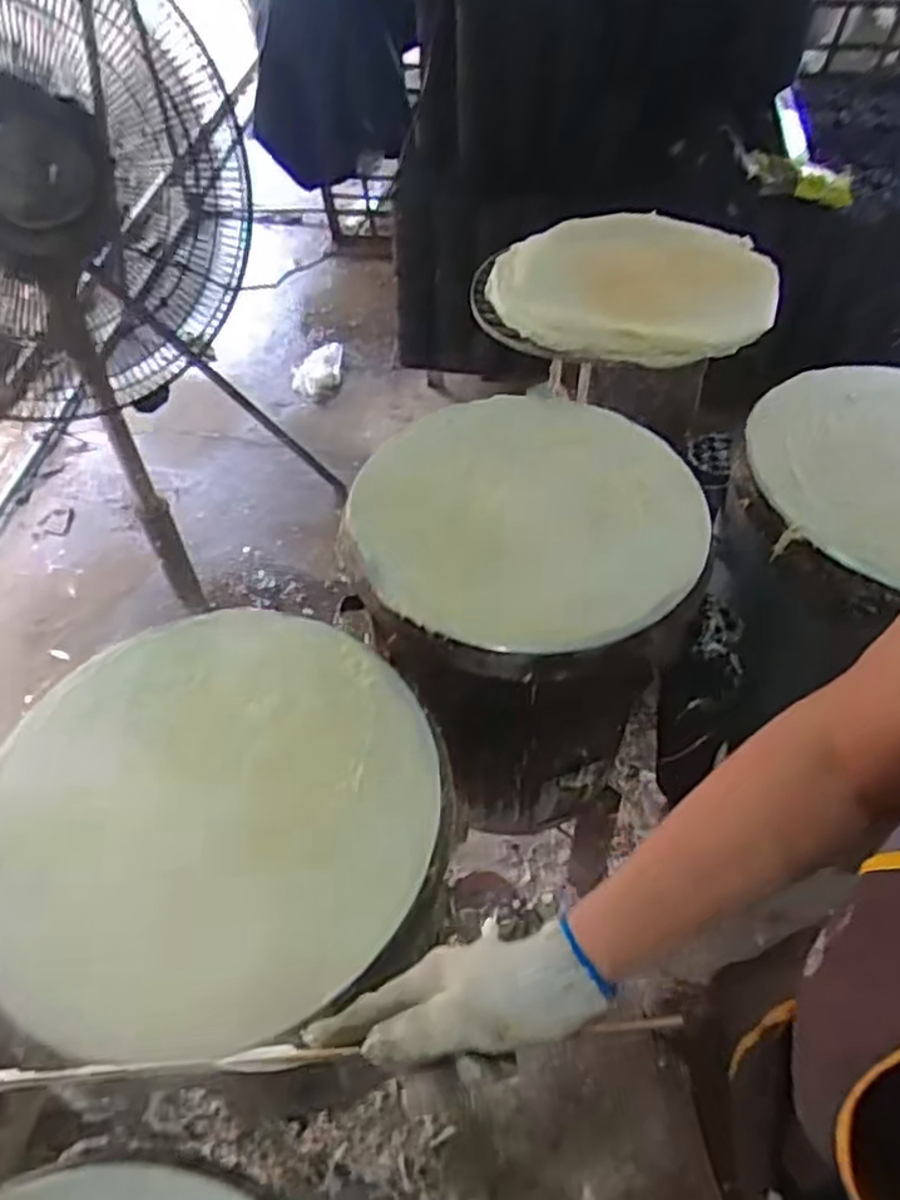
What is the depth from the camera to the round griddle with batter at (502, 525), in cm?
86.6
